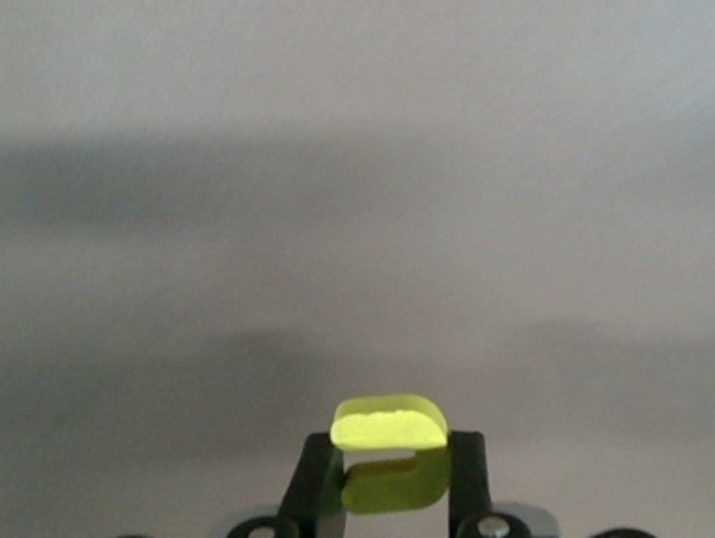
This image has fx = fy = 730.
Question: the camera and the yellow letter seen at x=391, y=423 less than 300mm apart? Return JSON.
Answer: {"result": true}

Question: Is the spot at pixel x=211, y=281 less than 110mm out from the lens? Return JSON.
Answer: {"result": false}

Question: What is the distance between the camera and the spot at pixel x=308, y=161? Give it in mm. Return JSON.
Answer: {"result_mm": 233}

